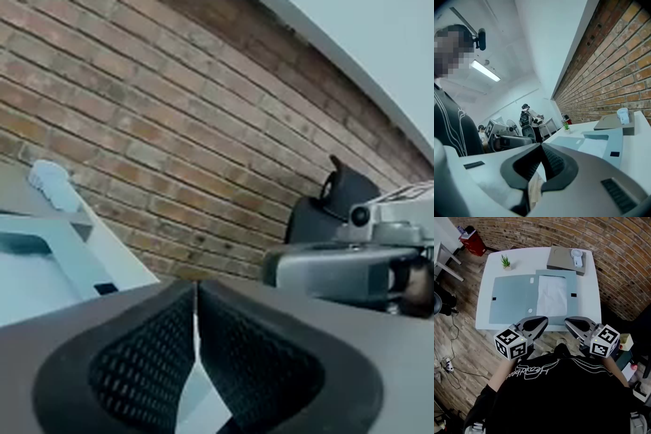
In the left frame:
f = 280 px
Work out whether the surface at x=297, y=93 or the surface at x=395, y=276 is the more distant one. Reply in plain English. The surface at x=297, y=93, it's more distant.
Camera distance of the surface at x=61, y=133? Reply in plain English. Its depth is about 23.8 in.
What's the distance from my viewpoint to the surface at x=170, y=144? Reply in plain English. The depth is 28.6 in.
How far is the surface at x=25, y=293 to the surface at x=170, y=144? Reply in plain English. Estimated: 20.4 in.
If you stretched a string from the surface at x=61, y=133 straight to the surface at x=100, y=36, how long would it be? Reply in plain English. Just about 10.2 in.
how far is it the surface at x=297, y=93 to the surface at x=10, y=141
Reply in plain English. Close to 32.7 in.
